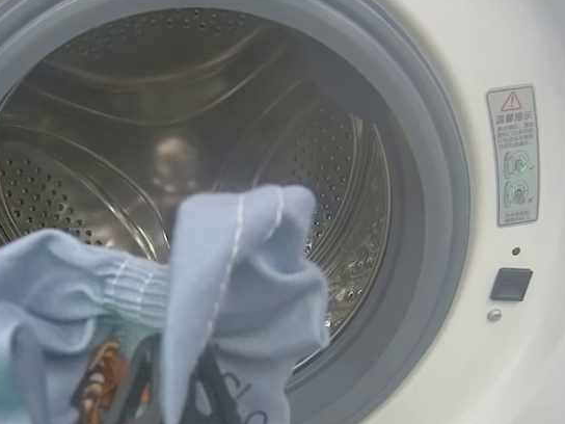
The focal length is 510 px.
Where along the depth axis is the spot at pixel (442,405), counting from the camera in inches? The depth is 15 in.
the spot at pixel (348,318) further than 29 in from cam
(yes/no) No.
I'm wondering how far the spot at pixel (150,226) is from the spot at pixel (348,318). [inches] It's about 13 in.
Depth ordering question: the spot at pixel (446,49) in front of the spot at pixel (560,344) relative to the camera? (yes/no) Yes.
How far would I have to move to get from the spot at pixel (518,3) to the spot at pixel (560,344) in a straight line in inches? Roughly 8 in.
